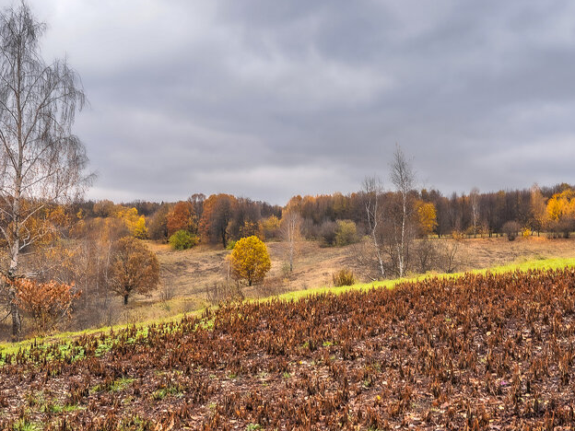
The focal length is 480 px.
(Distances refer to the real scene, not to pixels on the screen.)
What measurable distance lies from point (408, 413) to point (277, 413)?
216 centimetres

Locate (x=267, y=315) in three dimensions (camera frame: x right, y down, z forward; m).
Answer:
(-0.60, 3.48, 16.52)

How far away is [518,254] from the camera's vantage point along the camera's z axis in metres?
58.0

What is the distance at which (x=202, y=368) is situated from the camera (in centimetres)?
1140

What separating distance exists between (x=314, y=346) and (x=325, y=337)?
0.66m

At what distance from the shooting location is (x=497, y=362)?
360 inches

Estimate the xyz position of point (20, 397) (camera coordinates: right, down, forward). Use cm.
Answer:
(-521, 364, 990)

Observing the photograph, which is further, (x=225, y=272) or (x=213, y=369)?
(x=225, y=272)

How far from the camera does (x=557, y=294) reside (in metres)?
13.6

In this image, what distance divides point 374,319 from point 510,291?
4919 millimetres

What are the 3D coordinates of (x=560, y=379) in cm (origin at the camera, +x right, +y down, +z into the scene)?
(484, 291, 790)

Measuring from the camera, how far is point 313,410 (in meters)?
7.84

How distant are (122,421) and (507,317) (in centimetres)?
957

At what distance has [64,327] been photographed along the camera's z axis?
2176 cm

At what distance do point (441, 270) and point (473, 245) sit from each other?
105 ft

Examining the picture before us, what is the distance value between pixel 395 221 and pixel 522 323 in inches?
1048

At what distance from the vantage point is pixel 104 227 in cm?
4791

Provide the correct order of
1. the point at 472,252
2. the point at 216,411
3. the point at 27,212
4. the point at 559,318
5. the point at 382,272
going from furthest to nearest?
the point at 472,252, the point at 382,272, the point at 27,212, the point at 559,318, the point at 216,411

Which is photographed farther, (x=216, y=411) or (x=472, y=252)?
(x=472, y=252)

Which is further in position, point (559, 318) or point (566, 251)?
point (566, 251)

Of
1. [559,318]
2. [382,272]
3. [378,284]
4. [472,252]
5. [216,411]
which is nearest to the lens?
[216,411]

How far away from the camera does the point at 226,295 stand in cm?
2974

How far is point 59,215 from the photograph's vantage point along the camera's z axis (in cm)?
1942
